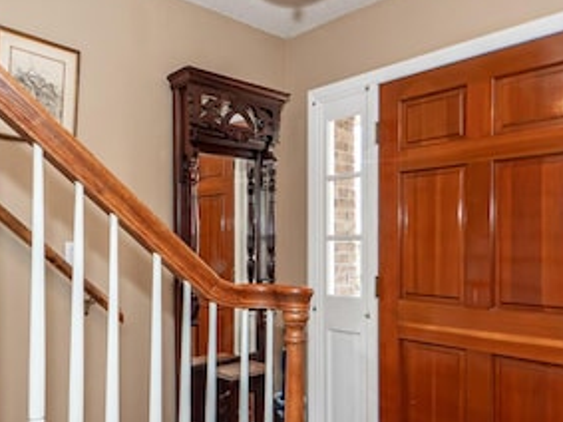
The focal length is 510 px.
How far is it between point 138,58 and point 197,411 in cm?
163

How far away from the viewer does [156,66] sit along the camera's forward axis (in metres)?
2.39

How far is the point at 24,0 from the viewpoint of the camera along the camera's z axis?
6.51 ft

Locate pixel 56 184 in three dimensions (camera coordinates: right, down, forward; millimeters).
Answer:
(-916, -101, 1990)

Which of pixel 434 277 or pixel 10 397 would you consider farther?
pixel 434 277

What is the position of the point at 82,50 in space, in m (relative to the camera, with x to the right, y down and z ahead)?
(-0.84, -0.66, 2.14)

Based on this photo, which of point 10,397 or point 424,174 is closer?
point 10,397

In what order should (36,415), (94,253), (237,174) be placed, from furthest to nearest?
(237,174) → (94,253) → (36,415)

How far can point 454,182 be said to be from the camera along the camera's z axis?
2.26 m

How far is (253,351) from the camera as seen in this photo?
2577 millimetres

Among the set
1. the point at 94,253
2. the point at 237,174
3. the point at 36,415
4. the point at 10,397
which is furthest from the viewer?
the point at 237,174

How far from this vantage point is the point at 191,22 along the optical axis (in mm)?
2567

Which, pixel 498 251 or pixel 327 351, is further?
pixel 327 351

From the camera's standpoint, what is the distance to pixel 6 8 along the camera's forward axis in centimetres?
193

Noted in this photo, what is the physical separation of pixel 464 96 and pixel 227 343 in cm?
151

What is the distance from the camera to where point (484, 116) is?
2196 mm

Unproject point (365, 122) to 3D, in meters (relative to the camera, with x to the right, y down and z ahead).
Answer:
(0.39, -0.41, 2.60)

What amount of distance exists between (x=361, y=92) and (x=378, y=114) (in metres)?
0.16

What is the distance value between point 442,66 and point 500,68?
25 cm

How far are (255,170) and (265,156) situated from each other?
3.6 inches

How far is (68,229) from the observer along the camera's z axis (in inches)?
77.5

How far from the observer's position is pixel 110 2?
2.26m

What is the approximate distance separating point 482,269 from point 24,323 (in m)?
1.84
